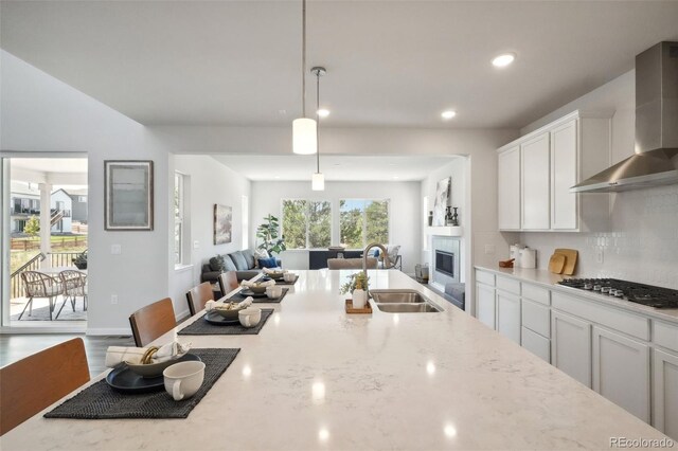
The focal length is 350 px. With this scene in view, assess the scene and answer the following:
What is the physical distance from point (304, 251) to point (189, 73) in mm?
7168

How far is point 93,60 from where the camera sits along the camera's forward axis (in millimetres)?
2582

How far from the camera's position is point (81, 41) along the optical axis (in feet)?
7.62

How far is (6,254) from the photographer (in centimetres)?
439

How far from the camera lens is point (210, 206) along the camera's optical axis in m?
6.39

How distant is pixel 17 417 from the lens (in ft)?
3.10

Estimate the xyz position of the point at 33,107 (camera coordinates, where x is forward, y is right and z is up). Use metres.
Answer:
(4.24, -3.70, 1.43)

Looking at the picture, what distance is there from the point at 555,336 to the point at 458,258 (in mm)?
4025

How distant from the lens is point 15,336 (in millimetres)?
4301

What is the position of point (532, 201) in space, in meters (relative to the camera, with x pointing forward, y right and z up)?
(3.53, 1.95, 0.24)

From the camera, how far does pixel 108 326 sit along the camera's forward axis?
13.9 ft

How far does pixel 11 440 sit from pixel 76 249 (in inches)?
259

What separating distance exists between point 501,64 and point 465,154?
1838mm

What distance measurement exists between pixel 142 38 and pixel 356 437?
262 centimetres

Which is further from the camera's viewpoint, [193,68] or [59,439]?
[193,68]

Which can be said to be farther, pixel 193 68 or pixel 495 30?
pixel 193 68

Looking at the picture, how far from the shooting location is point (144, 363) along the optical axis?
1.04 m

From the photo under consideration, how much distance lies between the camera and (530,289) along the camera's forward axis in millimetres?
3062

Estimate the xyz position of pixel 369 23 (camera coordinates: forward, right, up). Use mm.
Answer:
(2102, 181, 1211)

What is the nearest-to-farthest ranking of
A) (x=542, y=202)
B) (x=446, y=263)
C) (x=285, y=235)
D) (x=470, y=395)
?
(x=470, y=395), (x=542, y=202), (x=446, y=263), (x=285, y=235)

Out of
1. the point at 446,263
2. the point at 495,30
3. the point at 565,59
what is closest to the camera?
the point at 495,30

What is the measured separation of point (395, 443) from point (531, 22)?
237 centimetres

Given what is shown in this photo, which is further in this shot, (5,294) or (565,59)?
(5,294)
